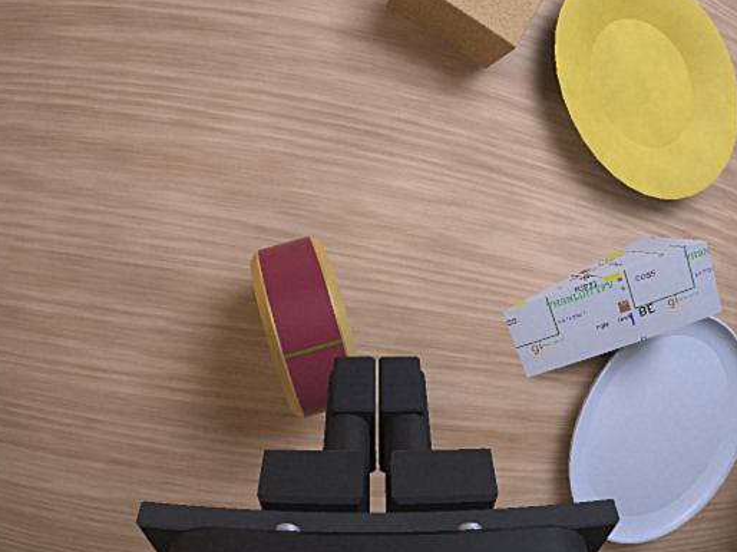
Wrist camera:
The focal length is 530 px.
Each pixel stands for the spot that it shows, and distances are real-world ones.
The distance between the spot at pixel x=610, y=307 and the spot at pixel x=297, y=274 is 0.195 meters.
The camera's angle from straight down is 11 degrees.
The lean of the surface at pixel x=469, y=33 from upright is 0 degrees.
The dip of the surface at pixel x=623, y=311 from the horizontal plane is 27 degrees.
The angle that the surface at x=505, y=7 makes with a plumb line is 90 degrees.
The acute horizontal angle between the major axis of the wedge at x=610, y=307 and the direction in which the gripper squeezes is 24 degrees.
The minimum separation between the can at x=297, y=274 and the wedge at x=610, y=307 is 0.102 meters.
